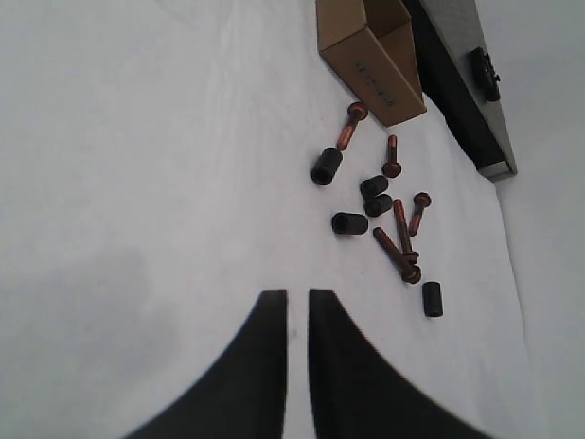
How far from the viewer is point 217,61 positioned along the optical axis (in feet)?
1.025

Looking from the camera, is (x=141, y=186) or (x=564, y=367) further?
(x=564, y=367)

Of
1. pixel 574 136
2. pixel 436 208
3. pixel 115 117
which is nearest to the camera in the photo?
pixel 115 117

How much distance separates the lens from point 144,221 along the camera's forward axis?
9.03 inches

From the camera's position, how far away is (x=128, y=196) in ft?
0.739

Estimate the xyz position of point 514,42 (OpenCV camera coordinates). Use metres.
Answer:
(0.573, -0.459, 1.202)

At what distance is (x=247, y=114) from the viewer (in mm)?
326

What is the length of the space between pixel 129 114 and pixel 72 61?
0.035 meters

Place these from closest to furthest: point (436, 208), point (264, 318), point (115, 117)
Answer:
1. point (264, 318)
2. point (115, 117)
3. point (436, 208)

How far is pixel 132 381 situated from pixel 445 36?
2.355 feet

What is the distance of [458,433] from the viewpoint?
62mm

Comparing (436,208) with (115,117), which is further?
(436,208)

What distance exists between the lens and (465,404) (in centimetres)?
53.1

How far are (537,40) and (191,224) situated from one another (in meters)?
1.211

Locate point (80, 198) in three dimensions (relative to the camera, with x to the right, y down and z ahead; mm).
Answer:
(-92, -9, 205)

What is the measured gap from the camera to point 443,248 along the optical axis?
622mm

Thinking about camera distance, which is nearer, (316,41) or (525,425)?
(316,41)

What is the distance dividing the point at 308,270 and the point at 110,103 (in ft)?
0.575

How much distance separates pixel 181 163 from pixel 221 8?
14.4 cm

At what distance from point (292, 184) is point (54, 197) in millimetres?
186

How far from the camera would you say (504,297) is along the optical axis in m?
0.833

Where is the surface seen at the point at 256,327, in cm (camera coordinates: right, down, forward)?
(-0.7, 2.2, 9.6)

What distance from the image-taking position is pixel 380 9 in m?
0.583
